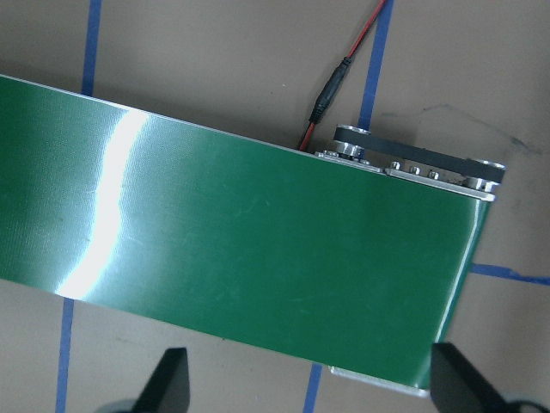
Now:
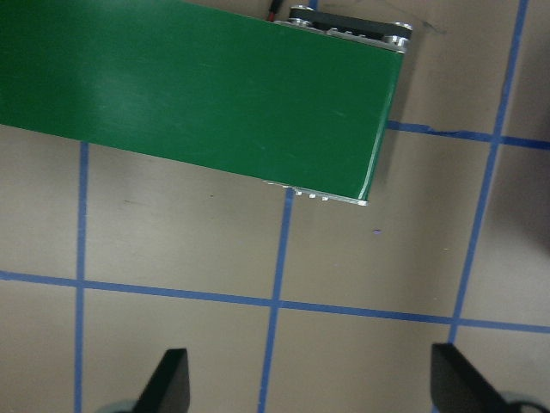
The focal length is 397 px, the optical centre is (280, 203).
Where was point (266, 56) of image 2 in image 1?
[302, 200]
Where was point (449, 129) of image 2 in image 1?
[537, 274]
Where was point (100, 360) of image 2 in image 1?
out of view
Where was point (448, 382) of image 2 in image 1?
on the gripper
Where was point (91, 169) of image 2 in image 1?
hidden
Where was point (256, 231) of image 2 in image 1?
[278, 386]
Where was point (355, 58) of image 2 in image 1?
[424, 207]
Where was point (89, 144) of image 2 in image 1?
hidden
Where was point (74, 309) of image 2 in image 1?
out of view
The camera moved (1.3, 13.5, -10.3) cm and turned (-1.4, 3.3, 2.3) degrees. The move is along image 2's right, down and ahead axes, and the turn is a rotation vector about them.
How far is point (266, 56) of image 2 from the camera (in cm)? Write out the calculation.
Match in image 1: (302, 200)
Lens distortion: small
With the camera's turn undone = (302, 200) rotated by (1.4, -3.3, -2.3) degrees = (279, 190)
Disparity in y = 190 - 56 = 134 px
Pixels from centre = 190 - 203 = -13 px
Depth = (focal length * move down - pixels from centre * move ahead) / disparity = (397 * 13.5 - (-13) * (-10.3)) / 134 = (5359.5 - 133.9) / 134 = 5225.6 / 134 = 39.0 cm
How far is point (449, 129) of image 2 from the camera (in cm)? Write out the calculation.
Match in image 1: (537, 274)
Lens distortion: small
With the camera's turn undone = (537, 274) rotated by (1.4, -3.3, -2.3) degrees = (507, 252)
Disparity in y = 252 - 129 = 123 px
Pixels from centre = 252 - 203 = 49 px
Depth = (focal length * move down - pixels from centre * move ahead) / disparity = (397 * 13.5 - 49 * (-10.3)) / 123 = (5359.5 - (-504.7)) / 123 = 5864.2 / 123 = 47.7 cm
